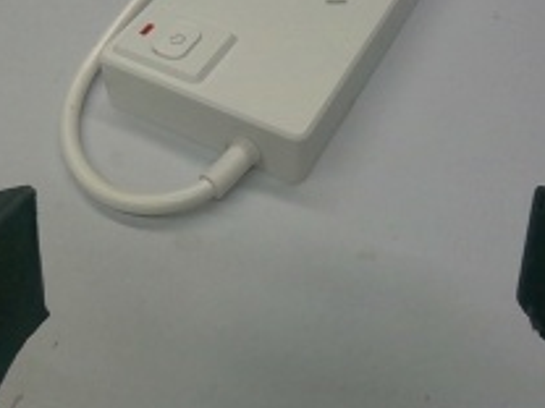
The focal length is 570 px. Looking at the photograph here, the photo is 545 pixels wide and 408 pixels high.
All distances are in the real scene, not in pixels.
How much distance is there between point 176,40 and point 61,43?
2.79 inches

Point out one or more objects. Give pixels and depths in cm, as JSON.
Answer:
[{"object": "power strip", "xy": [300, 9], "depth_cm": 22.0}]

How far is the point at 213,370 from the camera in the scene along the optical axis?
0.17 meters

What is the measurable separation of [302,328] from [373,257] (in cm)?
3.4

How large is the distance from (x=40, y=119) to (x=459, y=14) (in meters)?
0.19

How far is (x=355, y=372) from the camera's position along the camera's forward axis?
0.550ft

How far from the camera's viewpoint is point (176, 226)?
0.632ft

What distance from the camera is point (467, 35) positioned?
0.25m

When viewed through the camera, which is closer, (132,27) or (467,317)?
(467,317)

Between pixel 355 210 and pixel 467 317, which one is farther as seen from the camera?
pixel 355 210

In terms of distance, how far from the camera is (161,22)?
211 mm

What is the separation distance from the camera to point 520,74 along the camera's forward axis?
0.24 meters

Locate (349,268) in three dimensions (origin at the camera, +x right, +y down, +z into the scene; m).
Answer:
(0.024, 0.020, 0.186)

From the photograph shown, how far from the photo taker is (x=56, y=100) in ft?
0.73

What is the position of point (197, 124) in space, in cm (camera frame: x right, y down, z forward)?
(-2.7, -2.9, 20.2)

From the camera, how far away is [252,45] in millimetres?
207

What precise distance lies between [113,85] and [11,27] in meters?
0.08

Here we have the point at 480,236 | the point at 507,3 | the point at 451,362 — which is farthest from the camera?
the point at 507,3
